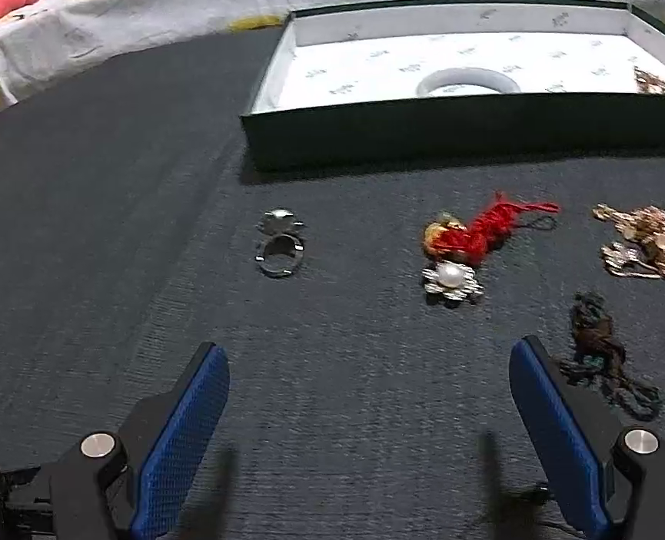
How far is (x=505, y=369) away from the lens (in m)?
0.149

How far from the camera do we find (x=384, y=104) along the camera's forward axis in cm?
21.6

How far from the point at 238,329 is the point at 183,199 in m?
0.101

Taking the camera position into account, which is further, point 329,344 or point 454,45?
point 454,45

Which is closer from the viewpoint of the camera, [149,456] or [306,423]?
[149,456]

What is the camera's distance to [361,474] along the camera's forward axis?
0.132m

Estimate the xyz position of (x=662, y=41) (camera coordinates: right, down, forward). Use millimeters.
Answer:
(281, -191, 295)

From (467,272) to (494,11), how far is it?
30.6 centimetres

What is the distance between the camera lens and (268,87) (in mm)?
287

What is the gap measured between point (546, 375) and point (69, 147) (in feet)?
1.219

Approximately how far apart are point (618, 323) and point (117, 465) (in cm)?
16.5

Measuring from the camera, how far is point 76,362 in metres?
0.175

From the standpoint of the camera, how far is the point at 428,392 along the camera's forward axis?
0.149 metres

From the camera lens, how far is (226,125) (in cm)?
30.5

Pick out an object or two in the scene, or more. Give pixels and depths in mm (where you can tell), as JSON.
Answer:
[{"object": "table", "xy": [56, 252], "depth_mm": 231}, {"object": "pearl brooch", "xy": [453, 281], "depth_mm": 172}, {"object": "white bangle", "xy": [467, 81]}, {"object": "green tray", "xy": [501, 124], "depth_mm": 220}, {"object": "silver ring", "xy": [280, 243]}]

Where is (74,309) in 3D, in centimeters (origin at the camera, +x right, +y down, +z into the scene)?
(-12.1, 2.0, 19.7)

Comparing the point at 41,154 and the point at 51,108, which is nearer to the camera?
the point at 41,154

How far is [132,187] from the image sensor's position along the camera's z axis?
10.46 inches
